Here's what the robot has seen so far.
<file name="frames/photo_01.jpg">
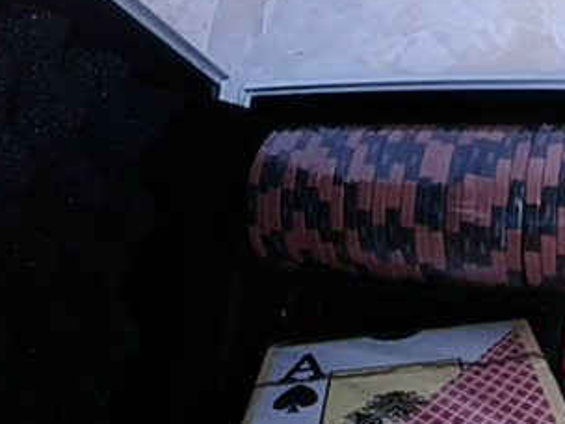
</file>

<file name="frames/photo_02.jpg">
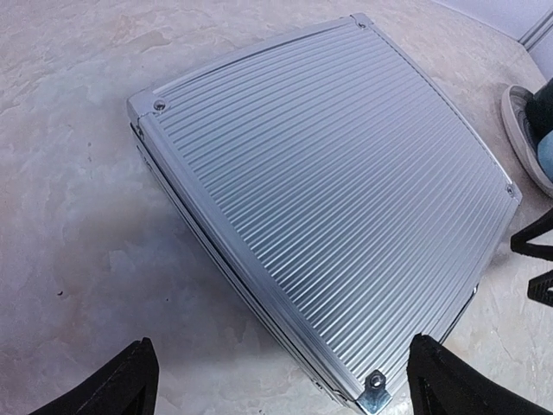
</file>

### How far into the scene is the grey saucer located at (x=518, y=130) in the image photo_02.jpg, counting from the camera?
28.6 cm.

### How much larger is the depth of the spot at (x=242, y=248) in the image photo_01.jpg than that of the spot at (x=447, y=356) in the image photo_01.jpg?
4.4 cm.

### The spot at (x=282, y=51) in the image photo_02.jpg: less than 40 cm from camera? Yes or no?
Yes.

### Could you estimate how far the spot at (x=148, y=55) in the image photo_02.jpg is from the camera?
23.4 cm.

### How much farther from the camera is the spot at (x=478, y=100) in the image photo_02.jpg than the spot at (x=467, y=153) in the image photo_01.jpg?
18.3 cm.

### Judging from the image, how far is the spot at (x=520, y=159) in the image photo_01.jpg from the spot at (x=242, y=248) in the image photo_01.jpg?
7.4 cm.

